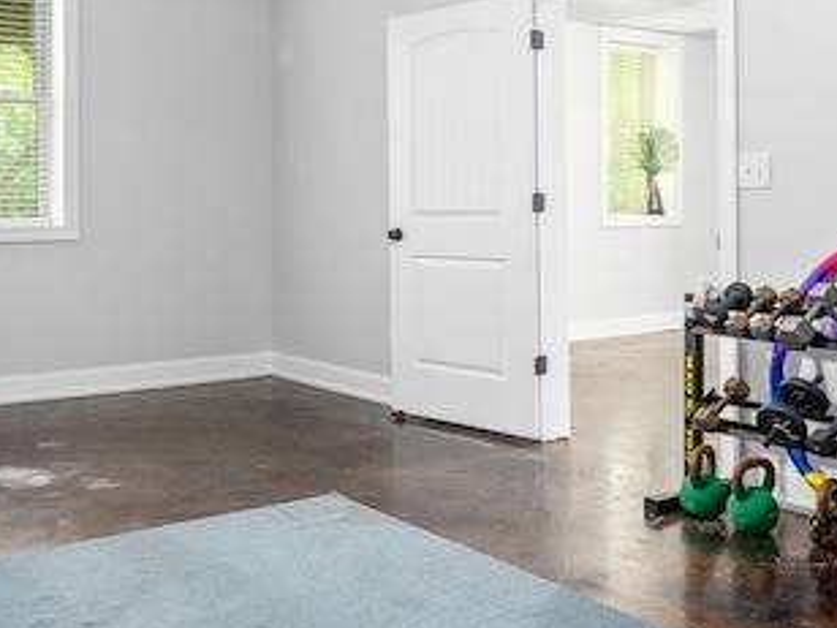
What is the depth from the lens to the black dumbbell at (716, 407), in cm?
364.1
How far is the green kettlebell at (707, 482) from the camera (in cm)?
362.5
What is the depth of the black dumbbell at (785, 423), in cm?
340.6
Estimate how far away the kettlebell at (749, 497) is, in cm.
346.1
